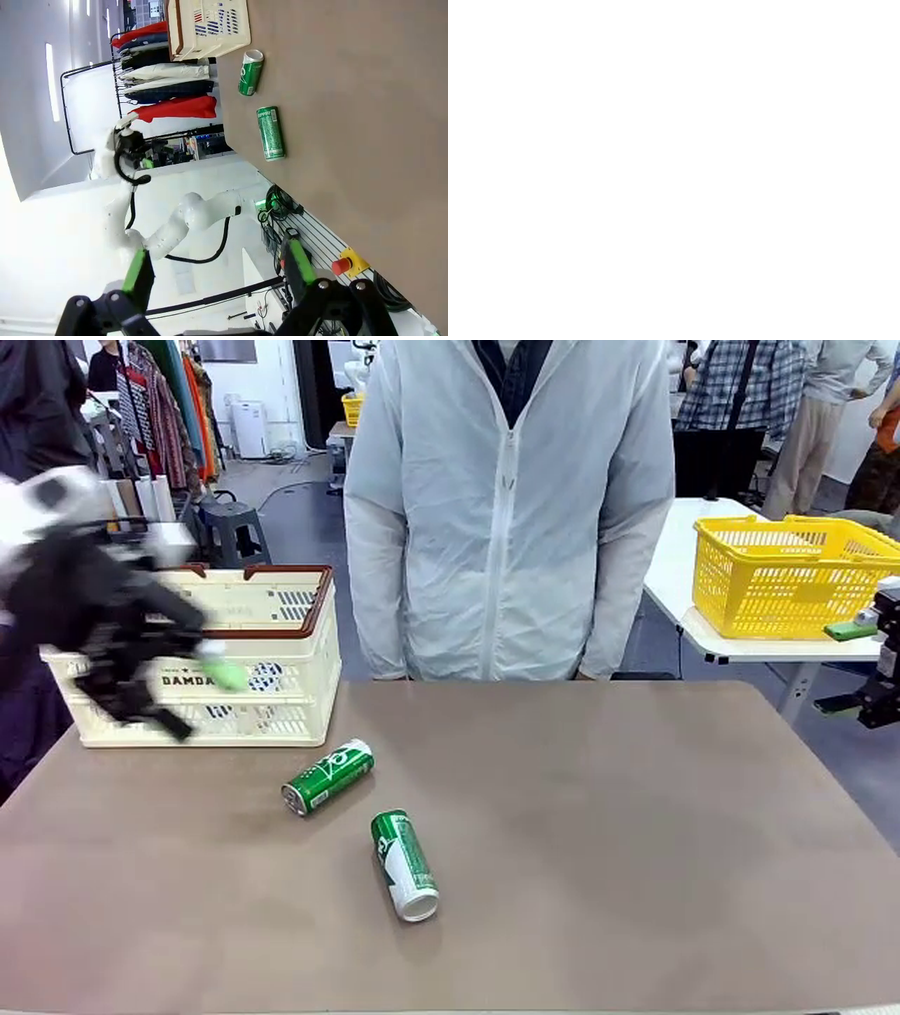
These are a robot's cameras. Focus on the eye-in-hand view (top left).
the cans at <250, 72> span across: 5.3 cm
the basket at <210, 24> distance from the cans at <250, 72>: 18.0 cm
